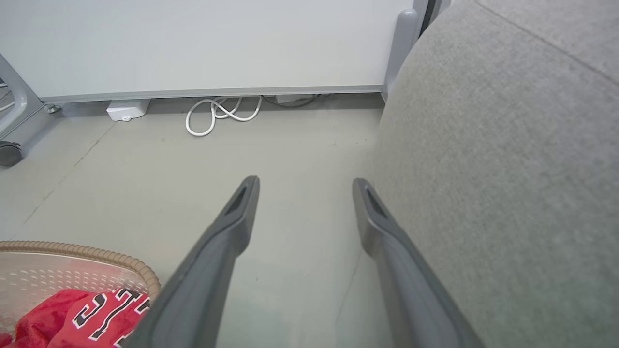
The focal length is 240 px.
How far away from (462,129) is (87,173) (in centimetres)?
69.9

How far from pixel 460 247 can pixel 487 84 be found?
9.2 cm

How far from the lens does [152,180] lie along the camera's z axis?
498 millimetres

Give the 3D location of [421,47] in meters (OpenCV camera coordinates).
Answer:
(0.107, -0.118, 0.217)

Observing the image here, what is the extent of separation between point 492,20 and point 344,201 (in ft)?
1.13

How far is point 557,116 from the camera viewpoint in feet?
0.31

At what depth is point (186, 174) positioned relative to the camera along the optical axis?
0.51 meters

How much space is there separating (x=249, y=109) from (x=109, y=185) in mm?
369

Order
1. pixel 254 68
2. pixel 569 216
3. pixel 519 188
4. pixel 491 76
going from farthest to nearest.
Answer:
1. pixel 254 68
2. pixel 491 76
3. pixel 519 188
4. pixel 569 216

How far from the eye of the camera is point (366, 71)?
1.791ft

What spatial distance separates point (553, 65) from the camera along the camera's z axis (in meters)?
0.10

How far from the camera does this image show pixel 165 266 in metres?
0.38

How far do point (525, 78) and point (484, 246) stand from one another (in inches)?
3.36

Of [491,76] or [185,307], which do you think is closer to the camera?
[185,307]

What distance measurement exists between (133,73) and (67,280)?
1.572 ft

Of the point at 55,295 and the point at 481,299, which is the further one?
the point at 55,295

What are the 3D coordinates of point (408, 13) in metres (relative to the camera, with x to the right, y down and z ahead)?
(0.197, -0.311, 0.449)

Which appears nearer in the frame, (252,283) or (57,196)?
(252,283)

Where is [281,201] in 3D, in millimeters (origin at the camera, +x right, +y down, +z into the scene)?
(-51, 55, 455)

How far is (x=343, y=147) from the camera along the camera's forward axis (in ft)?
1.79

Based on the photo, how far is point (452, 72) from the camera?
0.16m

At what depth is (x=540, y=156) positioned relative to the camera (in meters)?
0.09

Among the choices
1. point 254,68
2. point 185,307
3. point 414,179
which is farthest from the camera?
point 254,68
